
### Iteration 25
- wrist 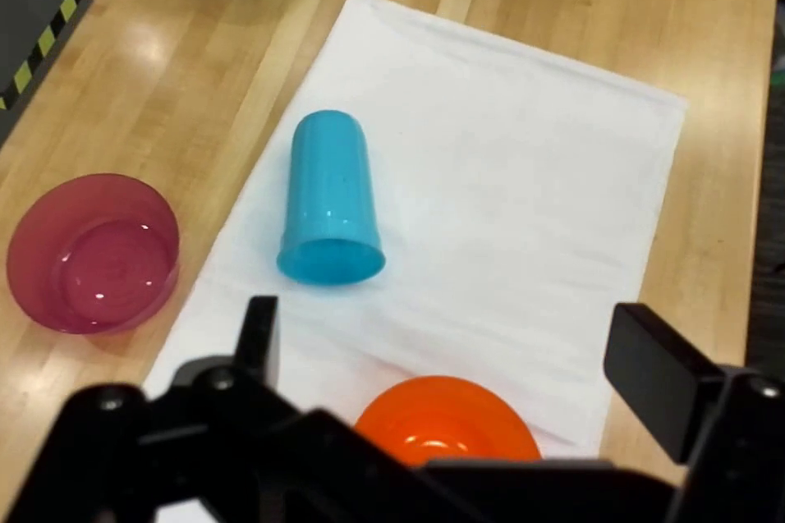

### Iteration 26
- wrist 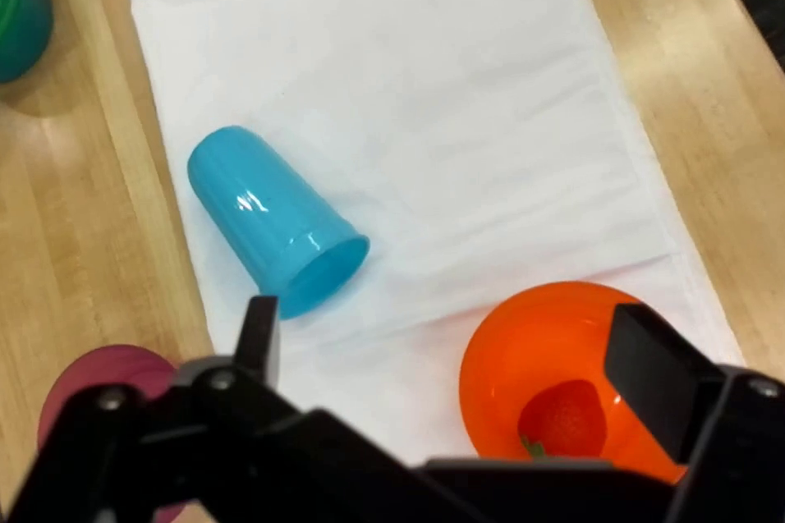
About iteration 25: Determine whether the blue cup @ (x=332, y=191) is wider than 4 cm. yes
